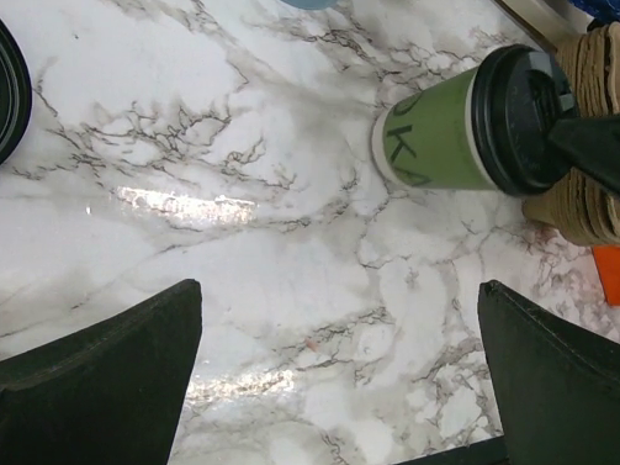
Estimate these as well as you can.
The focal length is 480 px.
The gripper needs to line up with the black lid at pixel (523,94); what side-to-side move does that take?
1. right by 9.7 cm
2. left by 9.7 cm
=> 1
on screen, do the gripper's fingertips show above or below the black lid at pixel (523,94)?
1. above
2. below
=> 2
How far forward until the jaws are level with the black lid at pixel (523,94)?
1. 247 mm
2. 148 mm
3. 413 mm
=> 2
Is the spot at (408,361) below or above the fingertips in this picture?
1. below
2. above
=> 1
